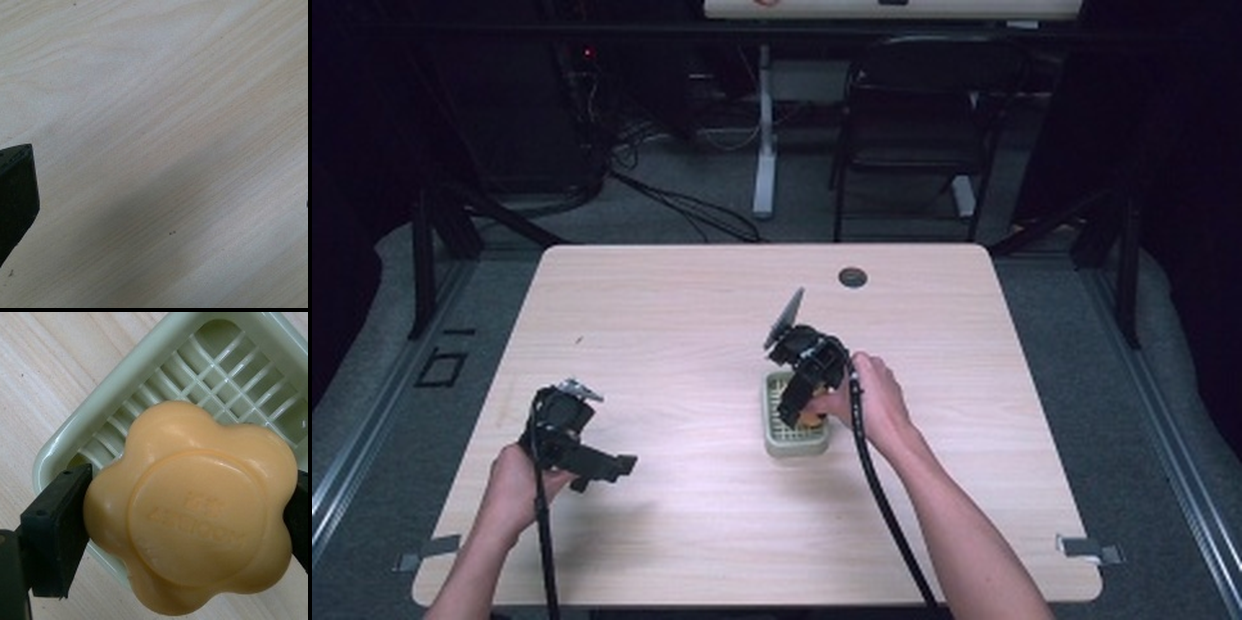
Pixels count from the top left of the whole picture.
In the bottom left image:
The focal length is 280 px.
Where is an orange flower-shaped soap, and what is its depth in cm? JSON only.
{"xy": [191, 505], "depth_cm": 7.1}
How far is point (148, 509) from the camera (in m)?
0.072
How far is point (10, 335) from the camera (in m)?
0.143
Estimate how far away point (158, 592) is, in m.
0.078
